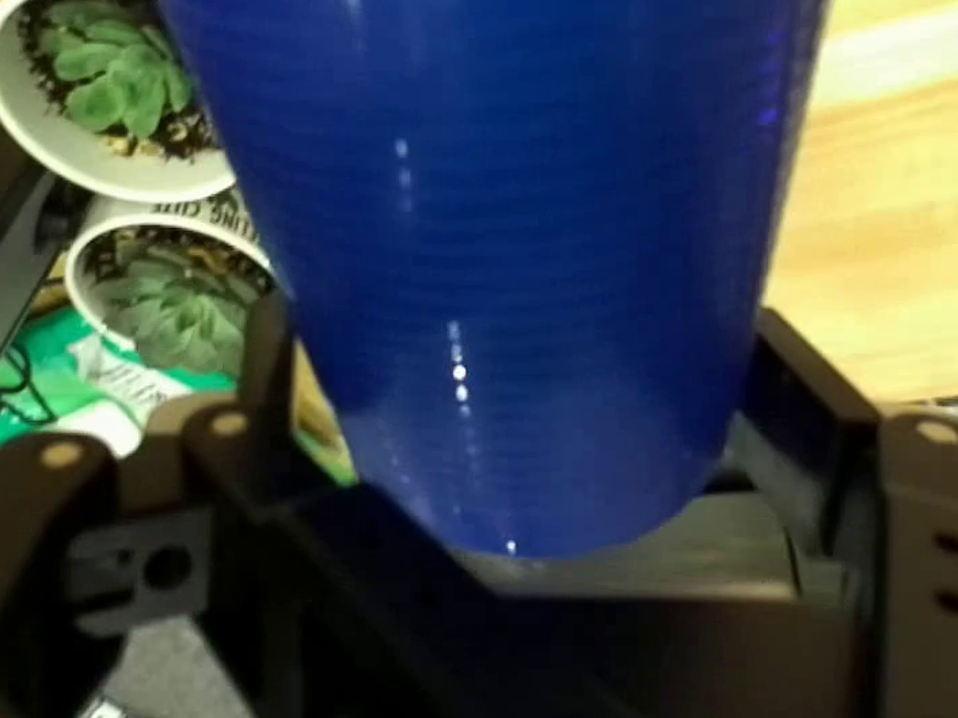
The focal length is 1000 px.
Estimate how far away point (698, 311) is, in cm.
11.1
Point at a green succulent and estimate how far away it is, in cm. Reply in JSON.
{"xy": [113, 56], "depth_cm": 27.4}
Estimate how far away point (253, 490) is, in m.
0.105
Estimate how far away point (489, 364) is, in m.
0.111
